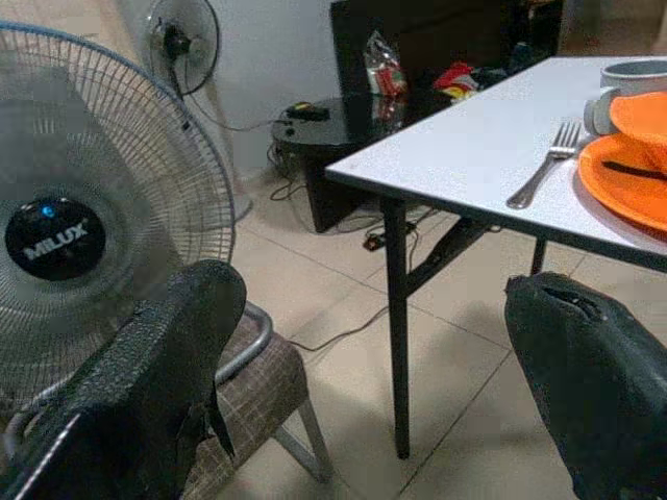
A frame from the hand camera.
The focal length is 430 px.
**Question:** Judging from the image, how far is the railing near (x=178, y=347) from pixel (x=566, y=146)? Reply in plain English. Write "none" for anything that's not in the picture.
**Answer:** none

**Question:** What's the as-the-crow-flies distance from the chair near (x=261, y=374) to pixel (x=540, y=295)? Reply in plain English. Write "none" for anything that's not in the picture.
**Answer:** The distance from the chair near (x=261, y=374) to pixel (x=540, y=295) is 655 millimeters.

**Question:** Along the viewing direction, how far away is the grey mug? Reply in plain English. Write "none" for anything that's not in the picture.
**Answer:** Looking through the camera, the grey mug is about 473 millimeters away.

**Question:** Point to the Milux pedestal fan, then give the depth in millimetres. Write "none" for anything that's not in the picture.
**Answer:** (x=63, y=230), 460 millimeters

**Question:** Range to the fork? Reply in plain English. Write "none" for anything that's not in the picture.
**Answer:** In this image, the depth of the fork is roughly 495 millimeters.

